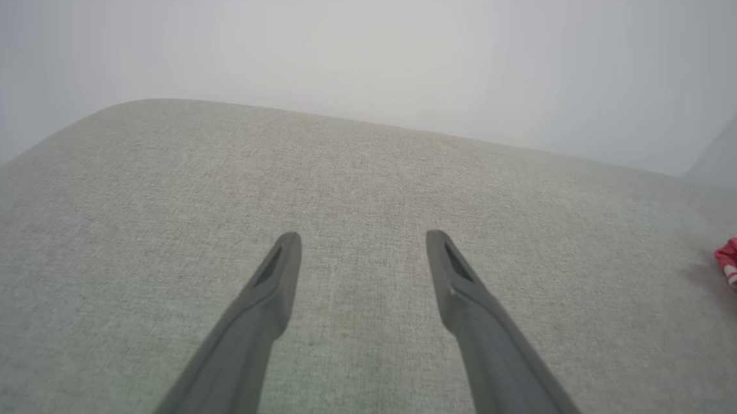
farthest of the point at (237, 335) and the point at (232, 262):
the point at (232, 262)
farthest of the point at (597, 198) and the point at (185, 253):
the point at (597, 198)
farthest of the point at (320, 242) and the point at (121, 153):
the point at (121, 153)
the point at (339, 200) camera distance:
23.9 cm
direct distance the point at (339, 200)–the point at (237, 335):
17.5 cm
